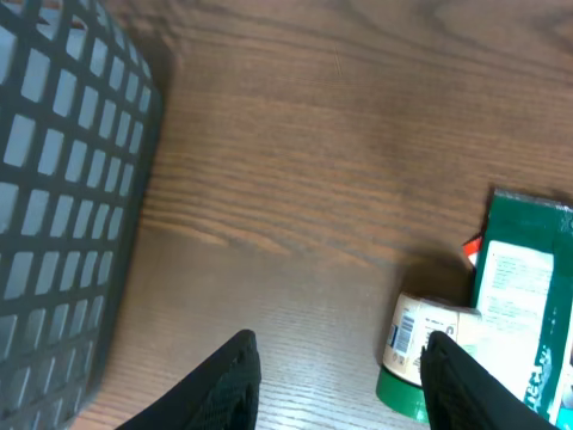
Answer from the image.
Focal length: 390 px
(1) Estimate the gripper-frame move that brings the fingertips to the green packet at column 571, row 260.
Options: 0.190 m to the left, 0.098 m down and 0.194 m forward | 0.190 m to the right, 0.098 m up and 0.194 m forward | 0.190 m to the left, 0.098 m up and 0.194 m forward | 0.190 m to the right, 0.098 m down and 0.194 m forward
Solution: 0.190 m to the right, 0.098 m down and 0.194 m forward
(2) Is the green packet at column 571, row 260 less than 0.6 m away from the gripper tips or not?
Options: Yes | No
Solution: Yes
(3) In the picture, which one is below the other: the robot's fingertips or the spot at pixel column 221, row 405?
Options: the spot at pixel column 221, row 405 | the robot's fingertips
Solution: the spot at pixel column 221, row 405
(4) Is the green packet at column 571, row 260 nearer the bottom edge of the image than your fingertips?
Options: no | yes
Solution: no
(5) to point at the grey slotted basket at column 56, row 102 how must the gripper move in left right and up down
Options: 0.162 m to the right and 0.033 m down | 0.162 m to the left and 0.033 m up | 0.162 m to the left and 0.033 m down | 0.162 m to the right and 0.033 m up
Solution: 0.162 m to the left and 0.033 m up
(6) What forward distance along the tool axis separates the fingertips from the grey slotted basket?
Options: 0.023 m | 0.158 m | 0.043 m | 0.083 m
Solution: 0.158 m
